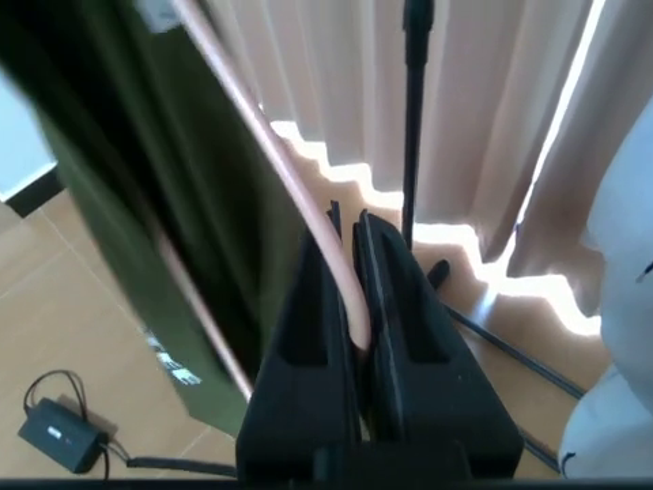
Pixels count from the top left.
Query: Which is closer to where the photo was taken from, the spot at (x=478, y=105) or the spot at (x=559, y=313)?
Result: the spot at (x=478, y=105)
Query: Which is nearest the camera out of the spot at (x=467, y=57) and the spot at (x=285, y=123)?
Result: the spot at (x=467, y=57)
Query: Which lies at the greater depth: the spot at (x=482, y=25) or the spot at (x=169, y=432)?
Result: the spot at (x=169, y=432)
